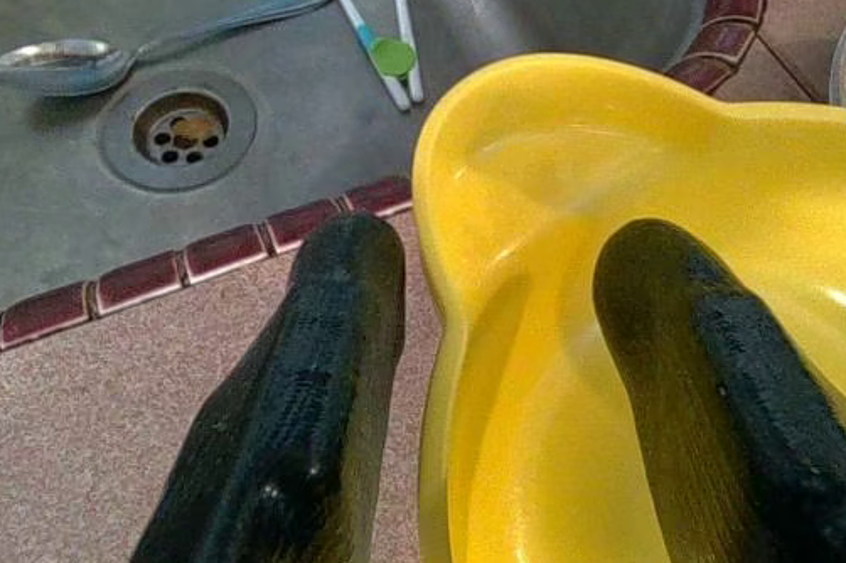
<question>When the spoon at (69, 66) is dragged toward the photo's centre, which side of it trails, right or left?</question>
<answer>left</answer>
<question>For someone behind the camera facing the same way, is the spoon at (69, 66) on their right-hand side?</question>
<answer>no</answer>
